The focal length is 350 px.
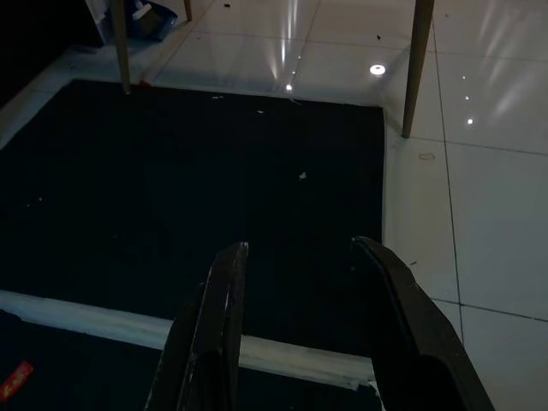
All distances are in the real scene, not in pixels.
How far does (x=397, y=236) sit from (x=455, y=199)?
231 millimetres

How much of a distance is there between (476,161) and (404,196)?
0.952 feet

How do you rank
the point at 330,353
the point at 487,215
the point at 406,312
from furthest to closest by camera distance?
the point at 487,215 > the point at 330,353 > the point at 406,312

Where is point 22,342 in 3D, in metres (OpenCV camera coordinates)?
(-0.591, 0.333, 0.821)

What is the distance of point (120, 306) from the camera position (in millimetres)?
860

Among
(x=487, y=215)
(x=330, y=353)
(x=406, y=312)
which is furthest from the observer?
(x=487, y=215)

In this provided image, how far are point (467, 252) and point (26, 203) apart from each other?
128.2cm

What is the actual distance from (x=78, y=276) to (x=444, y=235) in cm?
98.3

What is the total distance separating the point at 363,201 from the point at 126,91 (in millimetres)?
1039

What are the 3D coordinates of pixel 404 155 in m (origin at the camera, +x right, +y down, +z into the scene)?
(0.423, -0.146, 1.133)

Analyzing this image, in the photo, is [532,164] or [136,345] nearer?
[136,345]

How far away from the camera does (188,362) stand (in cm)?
6.6

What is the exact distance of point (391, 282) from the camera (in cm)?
8.2

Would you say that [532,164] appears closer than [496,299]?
No

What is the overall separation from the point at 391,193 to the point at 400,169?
0.346 ft

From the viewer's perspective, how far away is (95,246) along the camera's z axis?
96.8 cm

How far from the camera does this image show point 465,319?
80.6 cm

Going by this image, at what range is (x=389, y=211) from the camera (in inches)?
39.28

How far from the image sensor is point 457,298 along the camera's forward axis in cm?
83.9

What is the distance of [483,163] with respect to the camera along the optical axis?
1.098 meters

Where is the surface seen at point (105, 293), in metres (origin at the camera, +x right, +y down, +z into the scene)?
(-0.426, 0.235, 0.883)

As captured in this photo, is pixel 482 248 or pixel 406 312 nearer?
pixel 406 312

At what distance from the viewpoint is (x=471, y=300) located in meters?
0.833
